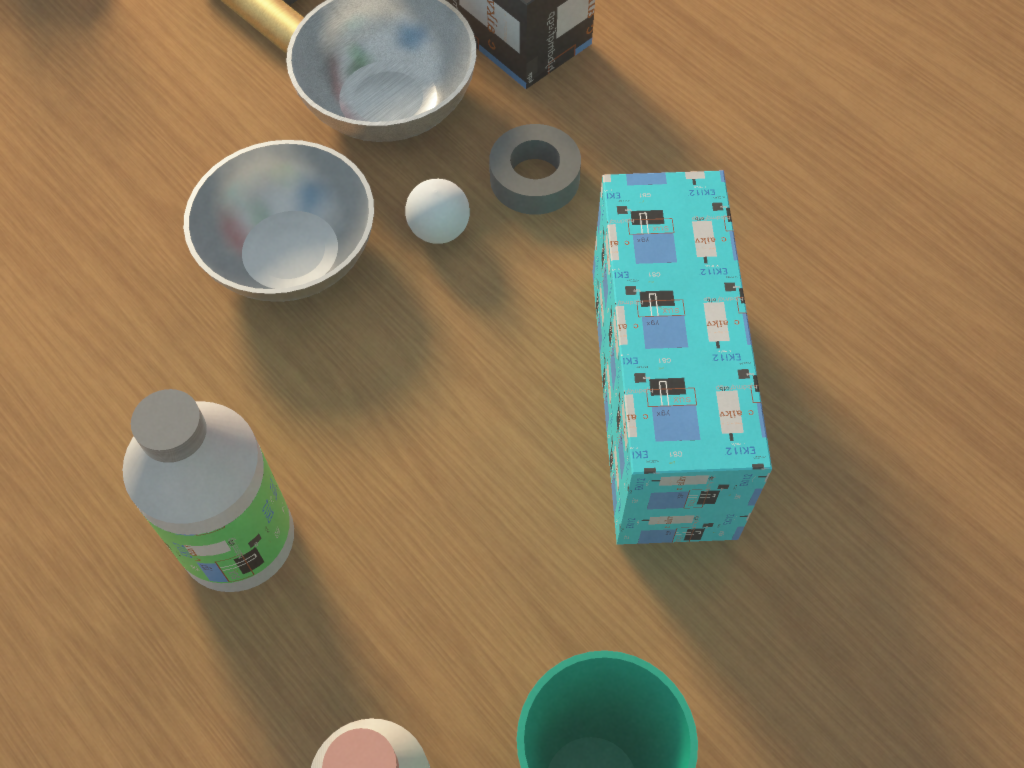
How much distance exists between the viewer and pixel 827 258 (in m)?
0.71

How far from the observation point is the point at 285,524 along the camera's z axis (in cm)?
60.5

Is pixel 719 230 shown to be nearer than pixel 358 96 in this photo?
Yes

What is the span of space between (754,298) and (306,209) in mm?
287

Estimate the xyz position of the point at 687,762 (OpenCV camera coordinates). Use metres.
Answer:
(0.071, 0.154, 0.463)

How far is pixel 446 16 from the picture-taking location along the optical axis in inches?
29.99

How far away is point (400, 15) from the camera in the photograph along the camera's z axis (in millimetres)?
777

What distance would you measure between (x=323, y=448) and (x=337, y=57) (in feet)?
0.94

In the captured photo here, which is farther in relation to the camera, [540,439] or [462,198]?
[462,198]

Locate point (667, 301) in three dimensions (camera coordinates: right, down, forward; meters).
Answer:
(0.080, -0.042, 0.585)

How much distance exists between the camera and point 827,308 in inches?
27.41

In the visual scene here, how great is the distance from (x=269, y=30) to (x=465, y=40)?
0.14m

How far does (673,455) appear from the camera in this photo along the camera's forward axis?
54.4 centimetres

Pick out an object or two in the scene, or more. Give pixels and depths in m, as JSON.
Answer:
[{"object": "ball", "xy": [437, 211], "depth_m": 0.688}]

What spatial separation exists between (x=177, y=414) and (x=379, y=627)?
172 mm

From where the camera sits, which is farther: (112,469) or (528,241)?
(528,241)

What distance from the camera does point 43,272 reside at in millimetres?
711

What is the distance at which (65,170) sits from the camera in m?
0.75
